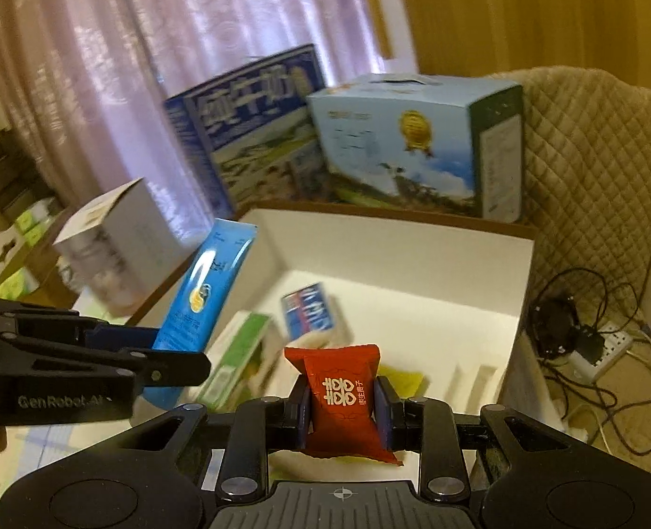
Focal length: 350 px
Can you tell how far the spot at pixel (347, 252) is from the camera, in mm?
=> About 413 millimetres
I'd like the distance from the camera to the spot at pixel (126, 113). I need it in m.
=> About 1.30 metres
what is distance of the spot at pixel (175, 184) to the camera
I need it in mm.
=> About 1531 millimetres
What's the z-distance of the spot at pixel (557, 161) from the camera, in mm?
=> About 466 millimetres
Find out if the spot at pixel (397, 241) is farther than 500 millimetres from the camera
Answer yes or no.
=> No
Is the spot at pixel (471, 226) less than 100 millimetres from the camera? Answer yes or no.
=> No
